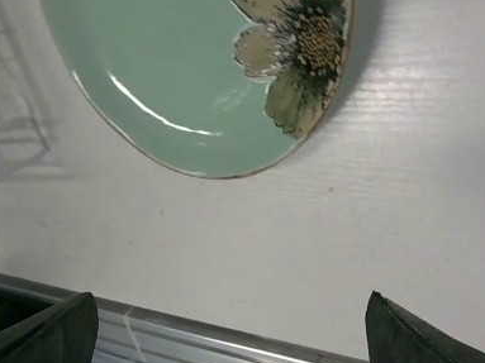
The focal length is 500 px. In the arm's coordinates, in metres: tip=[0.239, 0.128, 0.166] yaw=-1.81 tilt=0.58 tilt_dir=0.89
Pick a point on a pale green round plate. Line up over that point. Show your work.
Pale green round plate: at (207, 51)
Where the gripper would land: (393, 125)
Error right in the picture ≈ -0.109 m
Error up in the picture ≈ 0.025 m
Picture right, in the arm's axes = (cos(yaw), sin(yaw)) = (cos(-1.81), sin(-1.81)) = (-0.237, -0.972)
Picture up, in the arm's axes = (-sin(yaw), cos(yaw)) = (0.972, -0.237)
Move = error right × picture right + error up × picture up = -0.109 × (-0.237, -0.972) + 0.025 × (0.972, -0.237) = (0.050, 0.100) m
New position = tip + move = (0.239, 0.128) + (0.050, 0.100) = (0.289, 0.228) m
Distance to move = √(0.050² + 0.100²) = 0.112 m
Lined up to begin with (within 0.02 m)? 0.112 ≥ 0.02, so no
